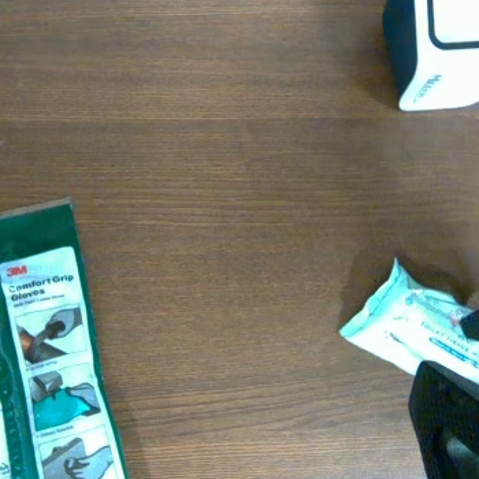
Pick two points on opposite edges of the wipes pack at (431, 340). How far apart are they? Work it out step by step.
Actual size ≈ 7.0 cm
Edge pixels: (409, 373), (457, 303)
Size in the image = √((457 − 409)² + (373 − 303)²) = 85 px
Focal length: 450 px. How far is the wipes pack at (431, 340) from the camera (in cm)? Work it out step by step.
Depth = focal length × actual size ÷ size in the image = 450 × 7.0 ÷ 85 = 37.1 cm
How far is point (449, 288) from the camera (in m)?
0.391
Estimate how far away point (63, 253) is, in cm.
36.1
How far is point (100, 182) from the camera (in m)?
0.396
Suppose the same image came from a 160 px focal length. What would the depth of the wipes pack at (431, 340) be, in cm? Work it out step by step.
Depth = focal length × actual size ÷ size in the image = 160 × 7.0 ÷ 85 = 13.2 cm
